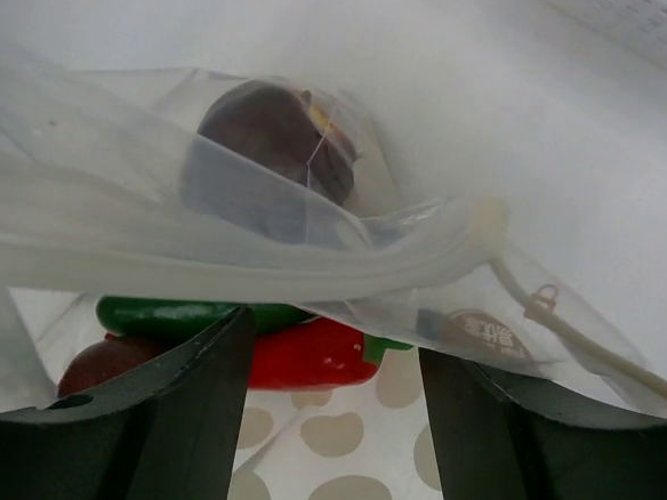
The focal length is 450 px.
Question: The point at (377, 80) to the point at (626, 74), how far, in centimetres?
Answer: 12.9 centimetres

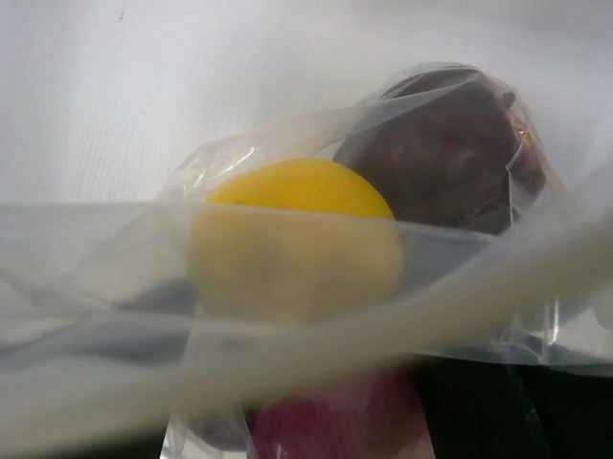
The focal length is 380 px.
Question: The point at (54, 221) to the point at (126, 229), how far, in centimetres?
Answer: 6.8 centimetres

